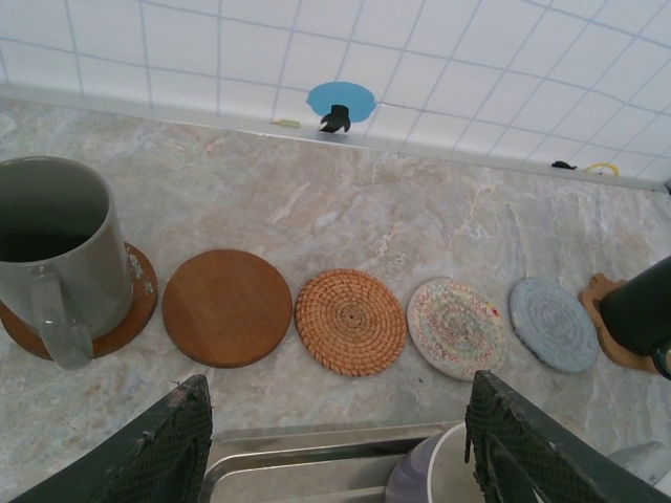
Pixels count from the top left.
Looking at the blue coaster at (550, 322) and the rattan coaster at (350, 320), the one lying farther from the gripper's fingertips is the blue coaster.
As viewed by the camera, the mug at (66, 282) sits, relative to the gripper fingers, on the left.
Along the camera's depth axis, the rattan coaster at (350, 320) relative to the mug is farther.
